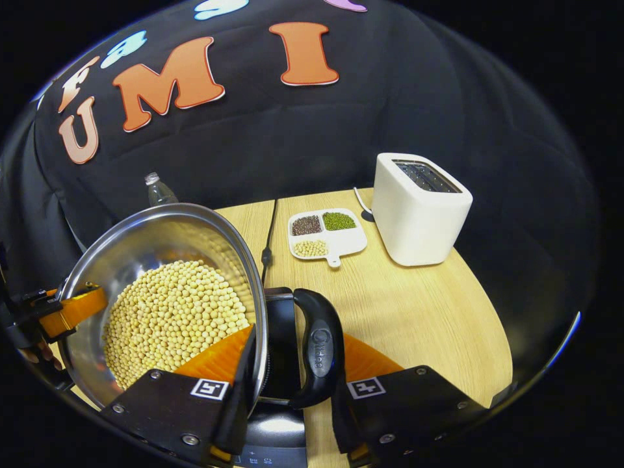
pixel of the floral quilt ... not found
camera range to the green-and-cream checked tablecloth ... no green-and-cream checked tablecloth visible
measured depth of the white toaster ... 0.254 m
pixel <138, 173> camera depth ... 0.516 m
